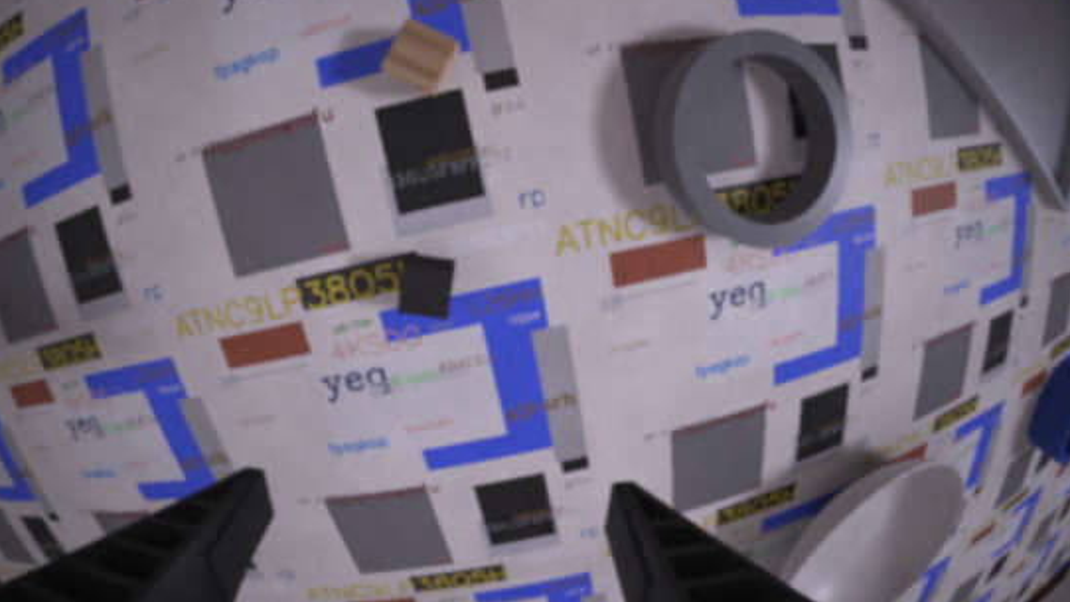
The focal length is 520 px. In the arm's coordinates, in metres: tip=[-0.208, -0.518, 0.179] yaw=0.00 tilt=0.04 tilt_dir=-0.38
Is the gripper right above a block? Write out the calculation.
Block: pixel (425, 287)
Spot straight below the gripper: (451, 304)
Gap right in the picture ~ -0.010 m
Gap up in the picture ~ 0.014 m
Picture right, in the arm's axes = (cos(yaw), sin(yaw)) = (cos(0.00), sin(0.00)) = (1.000, 0.000)
Picture up, in the arm's axes = (-sin(yaw), cos(yaw)) = (0.000, 1.000)
Move = gap right * picture right + gap up * picture up = -0.010 * (1.000, 0.000) + 0.014 * (0.000, 1.000) = (-0.010, 0.014) m
Target = tip + move = (-0.208, -0.518) + (-0.010, 0.014) = (-0.218, -0.504) m
Length of the move = sqrt((-0.010)**2 + 0.014**2) = 0.017 m
Lined up (within 0.02 m)? 0.017 < 0.02, so yes
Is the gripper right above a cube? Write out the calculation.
Cube: pixel (421, 56)
Spot straight below the gripper: (451, 304)
Gap right in the picture ~ -0.011 m
Gap up in the picture ~ 0.106 m
Picture right, in the arm's axes = (cos(yaw), sin(yaw)) = (cos(0.00), sin(0.00)) = (1.000, 0.000)
Picture up, in the arm's axes = (-sin(yaw), cos(yaw)) = (0.000, 1.000)
Move = gap right * picture right + gap up * picture up = -0.011 * (1.000, 0.000) + 0.106 * (0.000, 1.000) = (-0.011, 0.106) m
Target = tip + move = (-0.208, -0.518) + (-0.011, 0.106) = (-0.219, -0.412) m
Length of the move = sqrt((-0.011)**2 + 0.106**2) = 0.107 m
Lined up (within 0.02 m)? 0.107 >= 0.02, so no
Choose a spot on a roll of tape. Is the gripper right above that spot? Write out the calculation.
Roll of tape: pixel (820, 125)
Spot straight below the gripper: (451, 304)
Gap right in the picture ~ 0.174 m
Gap up in the picture ~ 0.093 m
Picture right, in the arm's axes = (cos(yaw), sin(yaw)) = (cos(0.00), sin(0.00)) = (1.000, 0.000)
Picture up, in the arm's axes = (-sin(yaw), cos(yaw)) = (0.000, 1.000)
Move = gap right * picture right + gap up * picture up = 0.174 * (1.000, 0.000) + 0.093 * (0.000, 1.000) = (0.174, 0.093) m
Target = tip + move = (-0.208, -0.518) + (0.174, 0.093) = (-0.034, -0.425) m
Length of the move = sqrt(0.174**2 + 0.093**2) = 0.197 m
Lined up (within 0.02 m)? 0.197 >= 0.02, so no
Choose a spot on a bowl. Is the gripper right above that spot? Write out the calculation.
Bowl: pixel (877, 537)
Spot straight below the gripper: (451, 304)
Gap right in the picture ~ 0.334 m
Gap up in the picture ~ -0.198 m
Picture right, in the arm's axes = (cos(yaw), sin(yaw)) = (cos(0.00), sin(0.00)) = (1.000, 0.000)
Picture up, in the arm's axes = (-sin(yaw), cos(yaw)) = (0.000, 1.000)
Move = gap right * picture right + gap up * picture up = 0.334 * (1.000, 0.000) + (-0.198) * (0.000, 1.000) = (0.334, -0.198) m
Target = tip + move = (-0.208, -0.518) + (0.334, -0.198) = (0.126, -0.716) m
Length of the move = sqrt(0.334**2 + (-0.198)**2) = 0.388 m
Lined up (within 0.02 m)? 0.388 >= 0.02, so no
